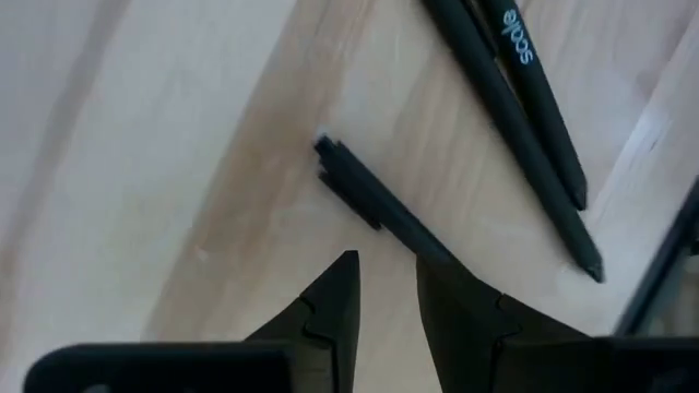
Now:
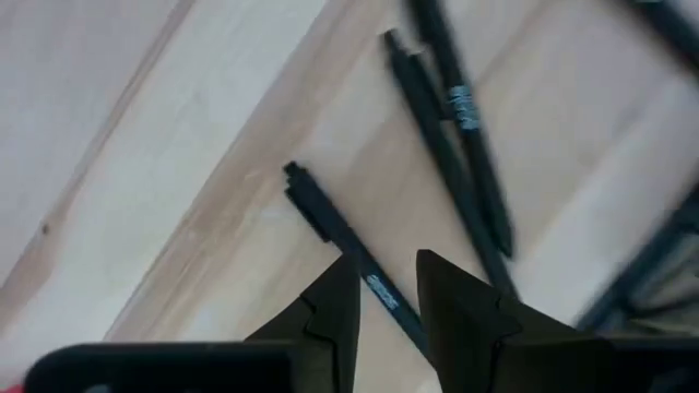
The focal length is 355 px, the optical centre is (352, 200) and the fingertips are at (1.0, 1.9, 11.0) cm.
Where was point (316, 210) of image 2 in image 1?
[359, 192]
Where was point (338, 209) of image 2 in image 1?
[386, 184]
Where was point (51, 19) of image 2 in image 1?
out of view
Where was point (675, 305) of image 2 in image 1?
out of view
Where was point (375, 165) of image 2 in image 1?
[419, 126]
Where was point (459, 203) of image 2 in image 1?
[524, 157]
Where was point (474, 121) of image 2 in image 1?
[529, 52]
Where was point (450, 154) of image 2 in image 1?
[504, 103]
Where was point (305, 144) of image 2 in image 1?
[333, 112]
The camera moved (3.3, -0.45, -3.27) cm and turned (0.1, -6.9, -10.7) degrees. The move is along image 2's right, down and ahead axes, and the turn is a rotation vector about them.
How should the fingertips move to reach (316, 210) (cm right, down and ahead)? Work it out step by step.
Same point in image 1: (359, 192)
Lens distortion: small
Without the rotation = (359, 192) rotated by (-0.1, 6.9, 10.7) degrees = (403, 198)
Disparity in x = 403 - 316 = 87 px
Pixels from centre = 403 - 352 = 51 px
Depth = (focal length · move right - pixels from centre · move ahead) / disparity = (355 · 3.3 - 51 · (-3.27)) / 87 = (1171.5 - (-166.77)) / 87 = 1338.27 / 87 = 15.4 cm
Right of the camera = (x - centre x) · depth / focal length = (316 - 352) · 15.4 / 355 = -1.6 cm
Down from the camera = (y - centre y) · depth / focal length = (210 - 200) · 15.4 / 355 = 0.4 cm
Offset = (right, down, depth) - fingertips = (-1.6, 0.4, 15.4) - (1.0, 1.9, 11.0) = (-2.6, -1.5, 4.4) cm
Would closing now pinch that exact spot? no
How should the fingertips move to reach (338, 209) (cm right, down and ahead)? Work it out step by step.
Same point in image 1: (386, 184)
Lens distortion: small
Without the rotation = (386, 184) rotated by (-0.1, 6.9, 10.7) degrees = (432, 195)
Disparity in x = 432 - 338 = 94 px
Pixels from centre = 432 - 352 = 80 px
Depth = (focal length · move right - pixels from centre · move ahead) / disparity = (355 · 3.3 - 80 · (-3.27)) / 94 = (1171.5 - (-261.6)) / 94 = 1433.1 / 94 = 15.2 cm
Right of the camera = (x - centre x) · depth / focal length = (338 - 352) · 15.2 / 355 = -0.6 cm
Down from the camera = (y - centre y) · depth / focal length = (209 - 200) · 15.2 / 355 = 0.4 cm
Offset = (right, down, depth) - fingertips = (-0.6, 0.4, 15.2) - (1.0, 1.9, 11.0) = (-1.6, -1.5, 4.2) cm
Would closing now pinch that exact spot? no
